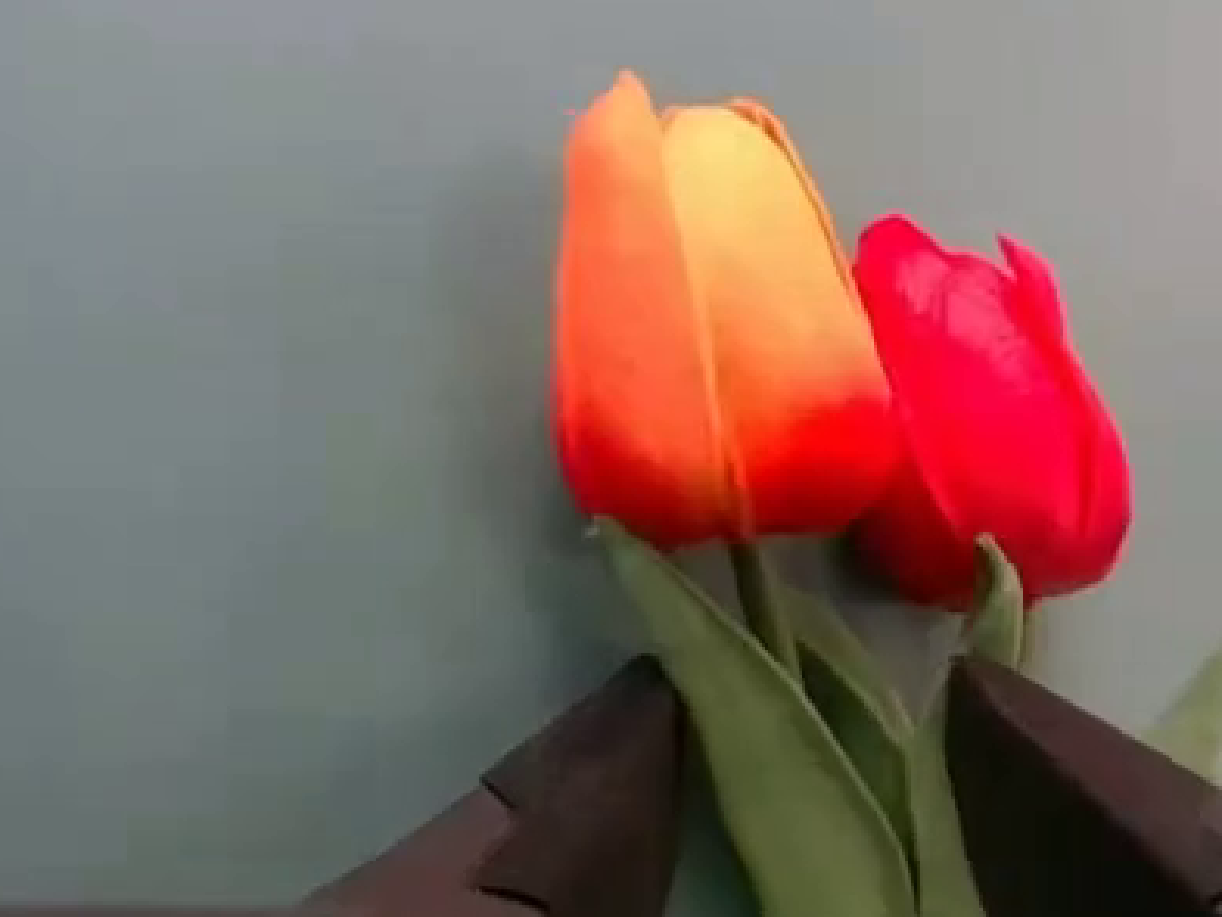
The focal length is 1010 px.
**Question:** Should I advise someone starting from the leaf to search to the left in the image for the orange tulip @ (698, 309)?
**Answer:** yes

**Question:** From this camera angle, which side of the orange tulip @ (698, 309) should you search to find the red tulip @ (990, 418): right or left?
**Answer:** right

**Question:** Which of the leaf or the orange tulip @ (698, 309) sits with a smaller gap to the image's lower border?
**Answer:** the leaf

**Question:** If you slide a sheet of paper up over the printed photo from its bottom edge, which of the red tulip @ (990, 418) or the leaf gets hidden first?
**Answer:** the leaf

